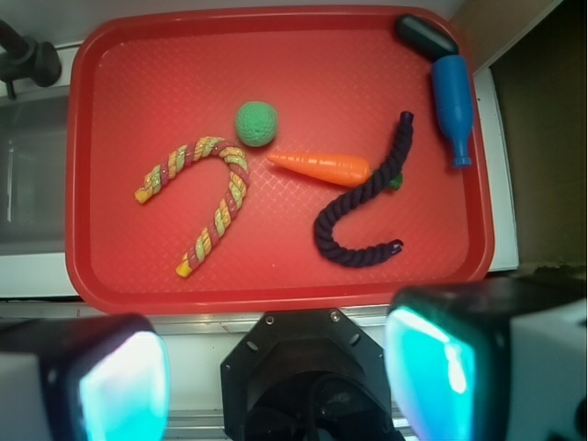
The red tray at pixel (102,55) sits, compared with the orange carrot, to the left in the photo.
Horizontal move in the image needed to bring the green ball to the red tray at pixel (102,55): left.
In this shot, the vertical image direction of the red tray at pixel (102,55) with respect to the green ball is up.
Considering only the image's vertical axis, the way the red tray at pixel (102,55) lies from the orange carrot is up.
